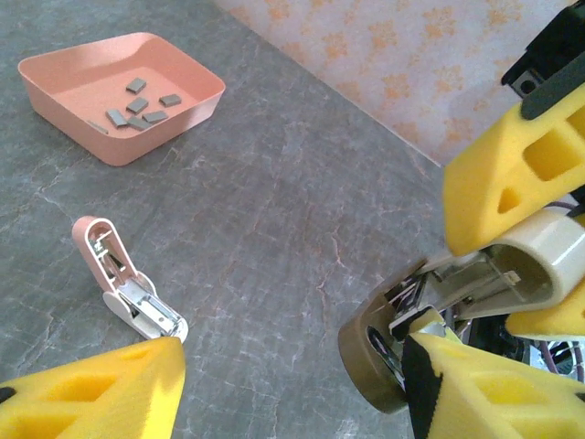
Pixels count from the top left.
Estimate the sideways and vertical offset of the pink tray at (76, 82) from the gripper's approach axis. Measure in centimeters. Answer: left by 24.1 centimeters, then up by 3.7 centimeters
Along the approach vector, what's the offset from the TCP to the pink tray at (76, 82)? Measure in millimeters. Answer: around 349 millimeters
